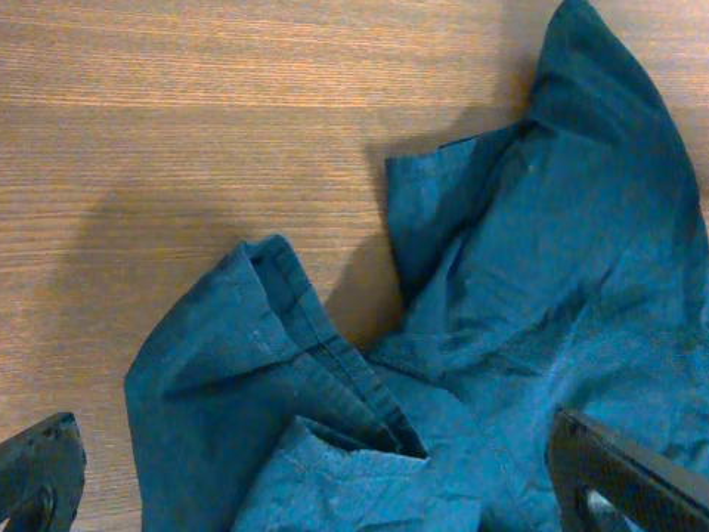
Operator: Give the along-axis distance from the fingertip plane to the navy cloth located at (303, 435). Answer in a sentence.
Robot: In the pointing direction, the distance still to close between the jaws and the navy cloth located at (303, 435) is 0.065 m.
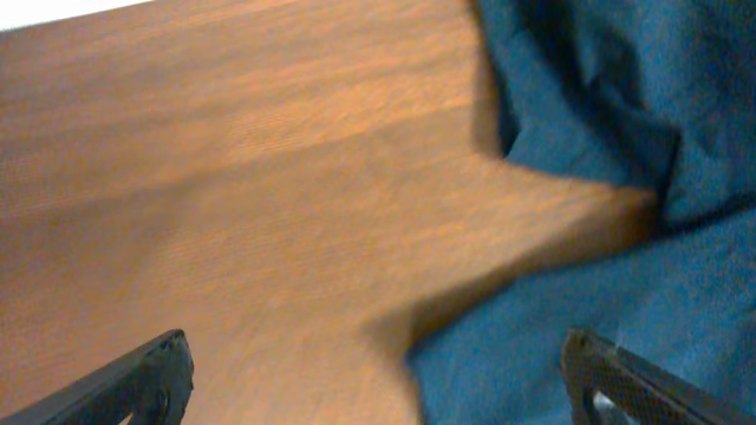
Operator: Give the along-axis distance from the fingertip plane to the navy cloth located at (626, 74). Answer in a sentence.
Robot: In the pointing direction, the distance still to close between the jaws and the navy cloth located at (626, 74) is 0.193 m.
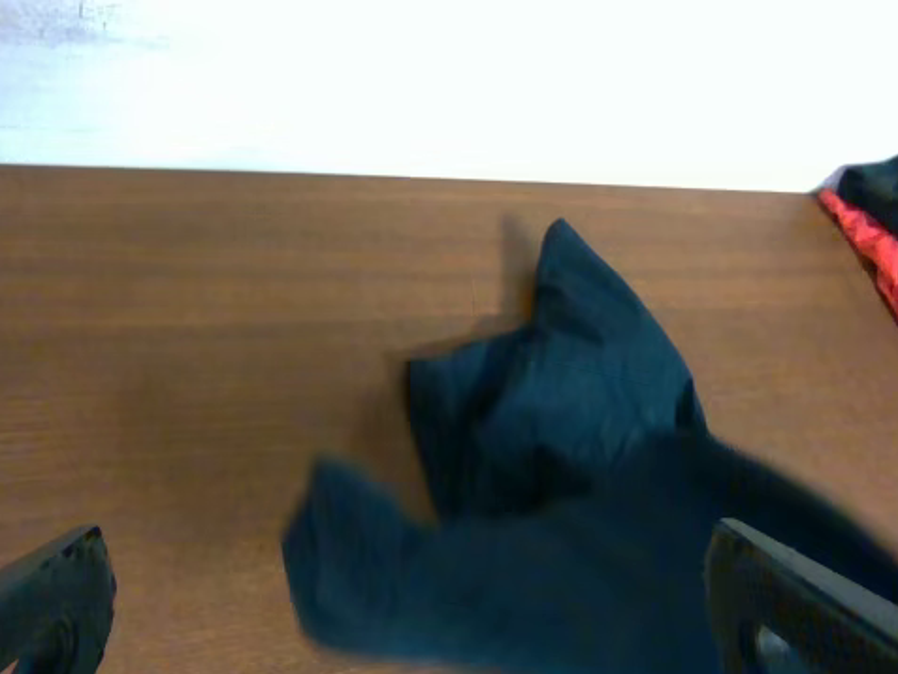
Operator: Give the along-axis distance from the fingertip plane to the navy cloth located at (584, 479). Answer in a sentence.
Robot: In the pointing direction, the distance still to close between the jaws and the navy cloth located at (584, 479) is 0.277 m.
